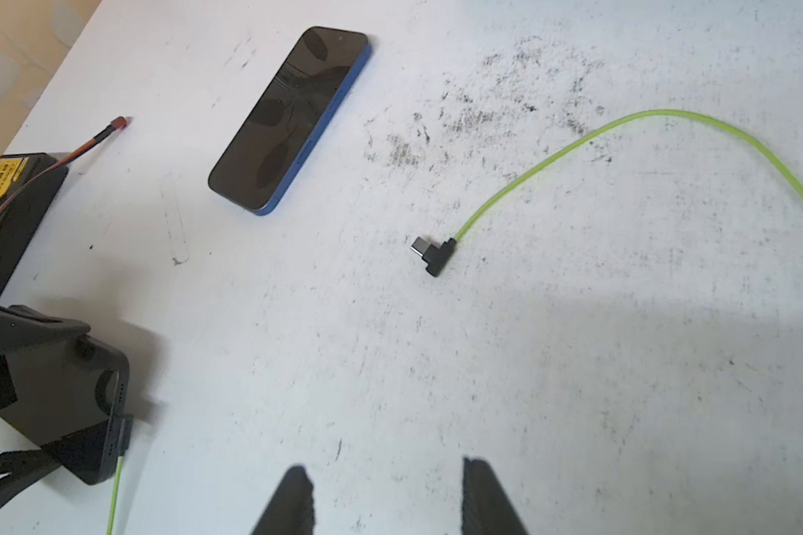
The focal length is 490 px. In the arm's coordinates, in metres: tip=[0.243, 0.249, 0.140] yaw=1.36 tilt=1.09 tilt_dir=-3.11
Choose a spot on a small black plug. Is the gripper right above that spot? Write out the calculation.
Small black plug: at (121, 429)
Where the gripper would land: (515, 527)
Offset right in the image: about -0.223 m
Offset up in the image: about 0.047 m
Image right, in the arm's axes = (cos(yaw), sin(yaw)) = (cos(1.36), sin(1.36)) = (0.209, 0.978)
Image up, in the arm's axes = (-sin(yaw), cos(yaw)) = (-0.978, 0.209)
Move = offset right * image right + offset up * image up = -0.223 * (0.209, 0.978) + 0.047 * (-0.978, 0.209) = (-0.093, -0.208) m
Goal = tip + move = (0.243, 0.249) + (-0.093, -0.208) = (0.150, 0.041) m
Distance to move = sqrt((-0.093)^2 + (-0.208)^2) = 0.228 m
Lined up (within 0.02 m)? 0.228 >= 0.02, so no
